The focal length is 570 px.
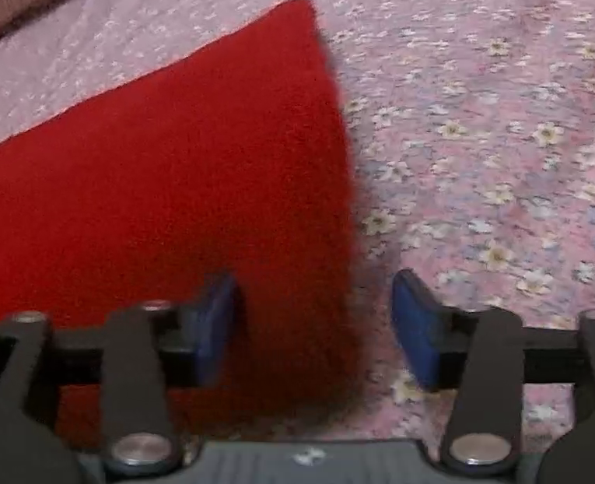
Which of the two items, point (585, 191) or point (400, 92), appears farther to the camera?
point (400, 92)

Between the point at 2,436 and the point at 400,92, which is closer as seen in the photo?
the point at 2,436

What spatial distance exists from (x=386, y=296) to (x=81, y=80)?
33.0 centimetres

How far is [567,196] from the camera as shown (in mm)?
178

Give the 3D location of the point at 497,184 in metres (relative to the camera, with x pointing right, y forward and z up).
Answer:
(0.070, 0.193, 0.019)

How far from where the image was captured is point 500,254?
17.7 centimetres

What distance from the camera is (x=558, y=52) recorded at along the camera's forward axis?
8.60 inches

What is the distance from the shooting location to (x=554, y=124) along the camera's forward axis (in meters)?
0.198

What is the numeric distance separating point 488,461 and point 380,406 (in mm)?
102

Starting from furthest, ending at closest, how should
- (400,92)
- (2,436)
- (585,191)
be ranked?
(400,92) → (585,191) → (2,436)

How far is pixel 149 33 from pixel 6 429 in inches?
16.30

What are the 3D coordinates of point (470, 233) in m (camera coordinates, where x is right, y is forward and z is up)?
(0.057, 0.187, 0.002)

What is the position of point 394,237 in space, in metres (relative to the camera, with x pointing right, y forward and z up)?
(0.034, 0.199, 0.001)

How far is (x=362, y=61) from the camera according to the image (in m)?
0.272

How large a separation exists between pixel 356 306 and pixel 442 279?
2.9cm

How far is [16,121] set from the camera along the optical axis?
41.3 centimetres

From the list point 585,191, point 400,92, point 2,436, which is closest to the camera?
point 2,436

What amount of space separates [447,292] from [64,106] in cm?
32.6

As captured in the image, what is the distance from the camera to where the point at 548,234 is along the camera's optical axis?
0.568 ft

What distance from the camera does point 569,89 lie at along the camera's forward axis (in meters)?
0.204

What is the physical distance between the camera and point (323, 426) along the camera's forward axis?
152mm

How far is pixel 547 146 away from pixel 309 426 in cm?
12.7
